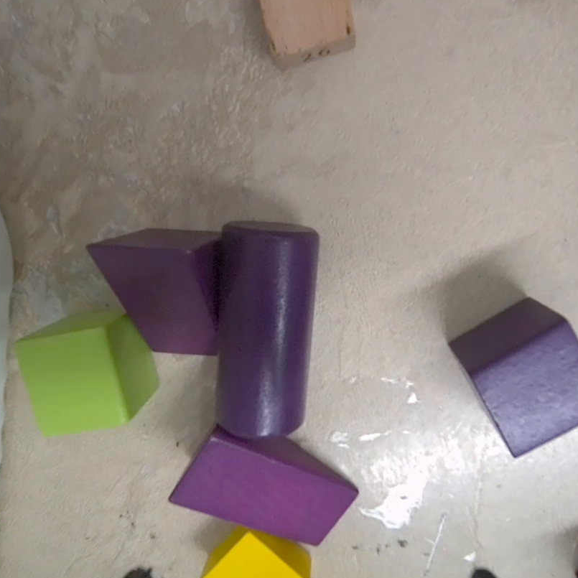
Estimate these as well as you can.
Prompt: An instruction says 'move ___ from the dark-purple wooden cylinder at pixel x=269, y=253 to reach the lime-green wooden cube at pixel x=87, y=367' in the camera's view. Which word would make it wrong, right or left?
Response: right

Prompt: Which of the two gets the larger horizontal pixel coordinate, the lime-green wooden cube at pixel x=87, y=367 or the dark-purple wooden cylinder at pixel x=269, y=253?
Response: the dark-purple wooden cylinder

